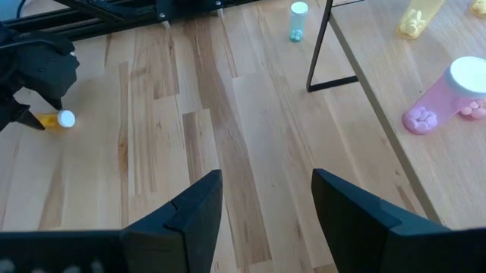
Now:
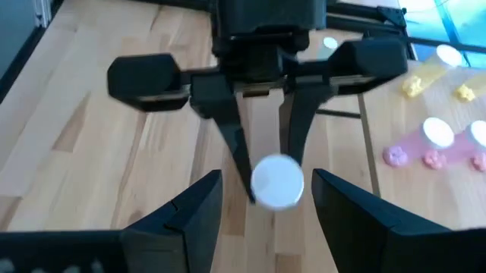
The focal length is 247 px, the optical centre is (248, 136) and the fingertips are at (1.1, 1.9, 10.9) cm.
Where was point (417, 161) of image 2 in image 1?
[451, 118]
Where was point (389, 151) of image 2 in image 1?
[410, 117]
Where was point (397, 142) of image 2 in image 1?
[418, 103]
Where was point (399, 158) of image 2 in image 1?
[427, 121]
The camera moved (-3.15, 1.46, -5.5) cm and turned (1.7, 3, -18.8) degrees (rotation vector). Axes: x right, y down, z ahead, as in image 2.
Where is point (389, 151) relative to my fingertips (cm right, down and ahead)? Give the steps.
Same point in image 1: (410, 117)
Lens distortion: small
Corrected for the turn = (410, 117) rotated by (-1.7, -3, 18.8) degrees = (389, 174)
Disparity in y = 174 - 151 = 23 px
Pixels from centre = 174 - 136 = 38 px
Depth = (focal length * move down - pixels from centre * move ahead) / disparity = (247 * 1.46 - 38 * (-5.5)) / 23 = (360.62 - (-209)) / 23 = 569.62 / 23 = 24.8 cm
Right of the camera = (x - centre x) * depth / focal length = (389 - 248) * 24.8 / 247 = 14.2 cm
Down from the camera = (y - centre y) * depth / focal length = (151 - 136) * 24.8 / 247 = 1.5 cm
From the fingertips = (right, down, depth) - fingertips = (14.2, 1.5, 24.8) - (1.1, 1.9, 10.9) = (13.1, -0.4, 13.9) cm
Between the fingers? no
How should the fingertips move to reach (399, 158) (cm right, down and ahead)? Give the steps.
Same point in image 1: (427, 121)
Lens distortion: small
Corrected for the turn = (427, 121) rotated by (-1.7, -3, 18.8) degrees = (403, 183)
Disparity in y = 183 - 158 = 25 px
Pixels from centre = 183 - 136 = 47 px
Depth = (focal length * move down - pixels from centre * move ahead) / disparity = (247 * 1.46 - 47 * (-5.5)) / 25 = (360.62 - (-258.5)) / 25 = 619.12 / 25 = 24.8 cm
Right of the camera ≈ 15.4 cm
Down from the camera ≈ 2.2 cm
From the fingertips = (right, down, depth) - fingertips = (15.4, 2.2, 24.8) - (1.1, 1.9, 10.9) = (14.3, 0.3, 13.9) cm
Between the fingers? no
